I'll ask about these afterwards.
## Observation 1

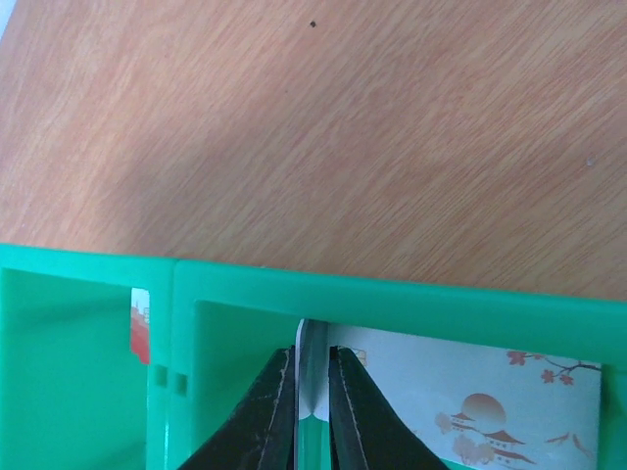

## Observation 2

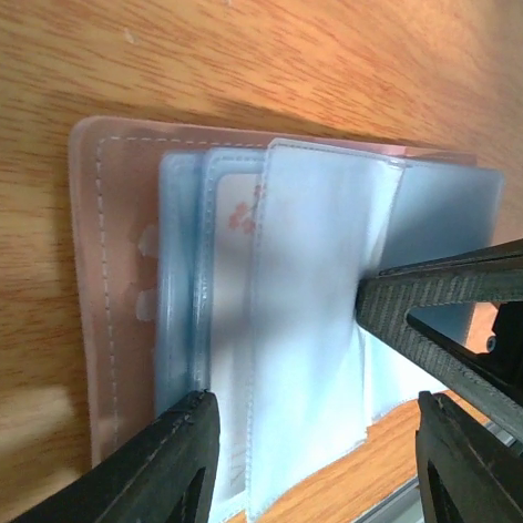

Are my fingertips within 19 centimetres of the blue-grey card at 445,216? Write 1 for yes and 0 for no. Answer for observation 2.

1

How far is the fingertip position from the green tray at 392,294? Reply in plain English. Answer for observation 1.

From the fingertips, the distance to the green tray at 392,294 comes to 3.1 centimetres.

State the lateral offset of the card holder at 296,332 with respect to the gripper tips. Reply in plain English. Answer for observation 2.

In the left-right direction, the card holder at 296,332 is displaced from the claw by 0.6 centimetres to the left.

